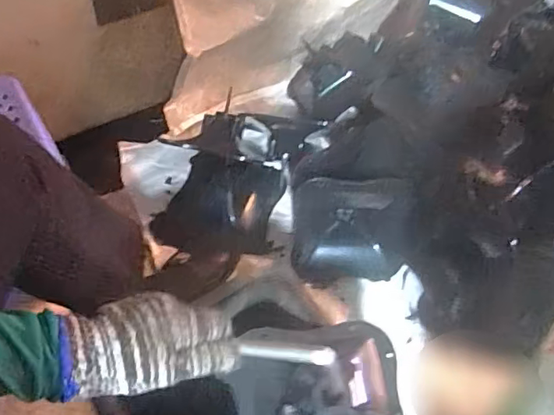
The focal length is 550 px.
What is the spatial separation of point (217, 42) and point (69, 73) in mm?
253

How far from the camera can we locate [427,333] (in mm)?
876

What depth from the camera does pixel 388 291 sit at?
0.921 m

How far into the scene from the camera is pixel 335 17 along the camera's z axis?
41.26 inches

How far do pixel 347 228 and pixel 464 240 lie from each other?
0.602 feet

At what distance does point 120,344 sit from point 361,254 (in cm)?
55.5

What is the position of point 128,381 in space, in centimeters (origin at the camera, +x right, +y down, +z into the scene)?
(-11.9, 14.0, 44.2)

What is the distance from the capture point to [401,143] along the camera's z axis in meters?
0.891

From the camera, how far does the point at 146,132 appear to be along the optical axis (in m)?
1.091

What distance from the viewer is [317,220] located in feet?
3.006

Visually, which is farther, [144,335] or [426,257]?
[426,257]

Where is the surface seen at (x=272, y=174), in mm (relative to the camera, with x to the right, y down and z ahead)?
(-9, -63, 1050)

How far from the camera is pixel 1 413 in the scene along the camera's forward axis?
0.760 m

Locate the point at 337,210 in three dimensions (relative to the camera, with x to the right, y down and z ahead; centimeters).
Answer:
(10.0, 0.4, 90.5)

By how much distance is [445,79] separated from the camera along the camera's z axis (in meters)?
0.878

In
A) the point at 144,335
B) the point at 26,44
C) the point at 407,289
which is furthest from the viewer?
the point at 407,289

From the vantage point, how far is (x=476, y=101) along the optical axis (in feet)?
2.839

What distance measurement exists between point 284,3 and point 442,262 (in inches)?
20.49

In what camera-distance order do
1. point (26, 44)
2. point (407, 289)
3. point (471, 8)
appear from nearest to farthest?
point (26, 44) → point (407, 289) → point (471, 8)

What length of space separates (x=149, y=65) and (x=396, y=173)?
450mm

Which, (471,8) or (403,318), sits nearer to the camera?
(403,318)

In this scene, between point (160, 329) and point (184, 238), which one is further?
point (184, 238)

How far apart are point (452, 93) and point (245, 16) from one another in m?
0.371
